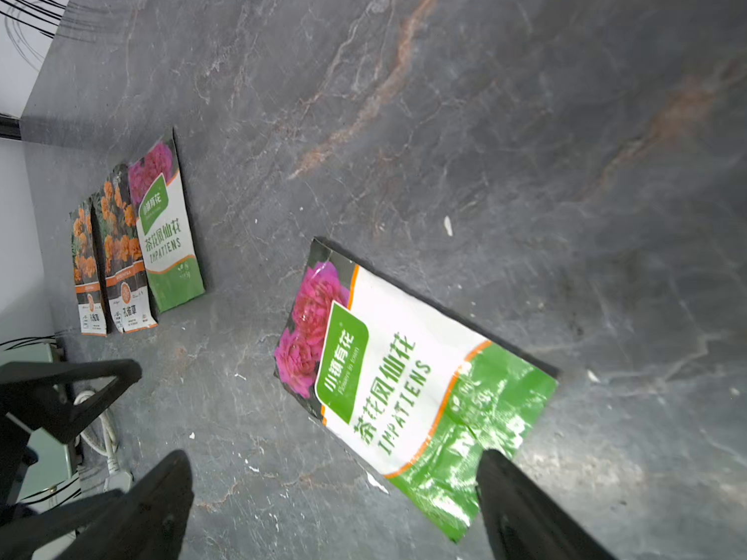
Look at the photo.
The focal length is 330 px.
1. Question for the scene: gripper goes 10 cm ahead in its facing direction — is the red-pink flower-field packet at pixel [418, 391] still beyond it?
No
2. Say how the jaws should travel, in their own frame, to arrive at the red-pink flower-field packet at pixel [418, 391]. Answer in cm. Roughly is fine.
Right by 4 cm, then down by 4 cm, then forward by 7 cm
